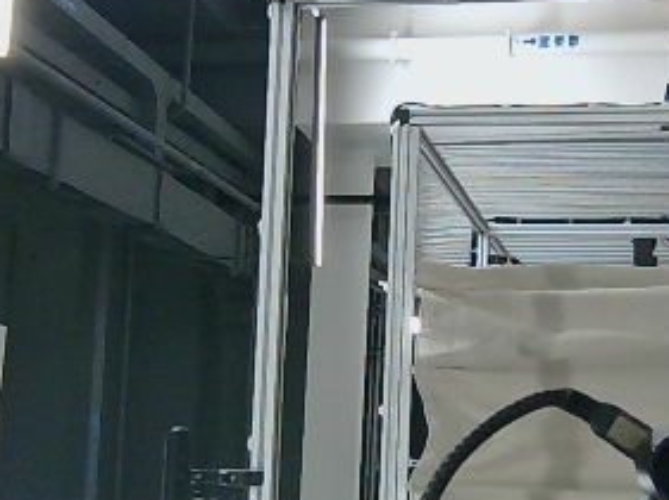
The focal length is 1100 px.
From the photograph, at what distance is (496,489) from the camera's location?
1.917 m

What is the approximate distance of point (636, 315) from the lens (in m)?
1.875

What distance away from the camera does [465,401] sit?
6.400 feet

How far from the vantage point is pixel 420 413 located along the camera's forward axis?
2.019 metres

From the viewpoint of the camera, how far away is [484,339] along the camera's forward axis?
1.957 metres
